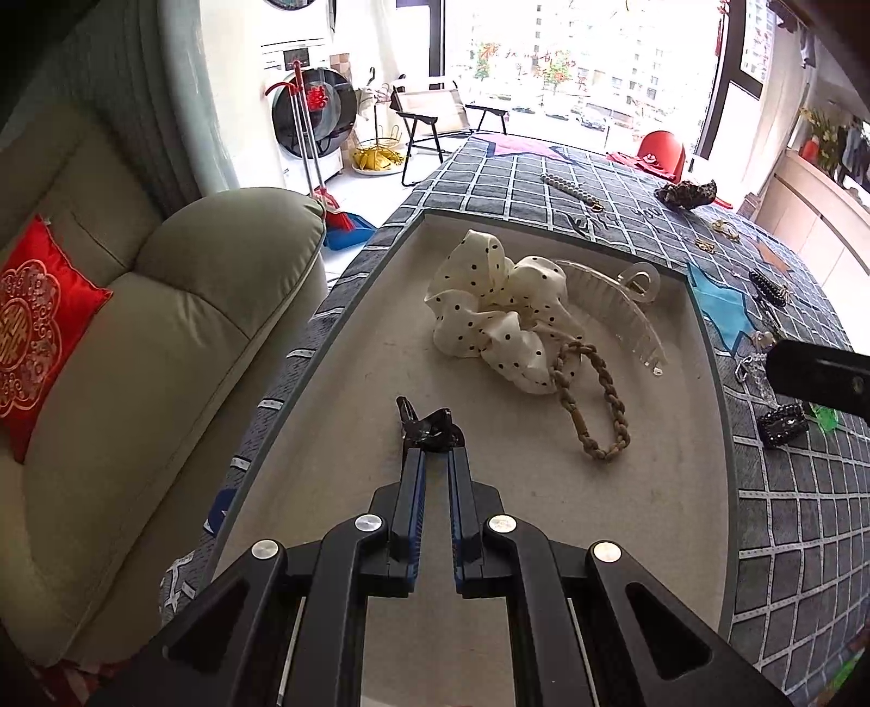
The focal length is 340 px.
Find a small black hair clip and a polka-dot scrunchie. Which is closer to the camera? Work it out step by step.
Small black hair clip: pixel (430, 427), depth ≈ 14.5 cm
Polka-dot scrunchie: pixel (490, 310), depth ≈ 17.7 cm
Comparison: 14.5 < 17.7
Closer to the camera: small black hair clip
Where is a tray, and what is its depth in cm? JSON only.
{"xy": [702, 348], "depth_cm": 16.5}
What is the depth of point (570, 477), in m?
0.15
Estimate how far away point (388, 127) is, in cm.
160.3
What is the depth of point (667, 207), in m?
0.36
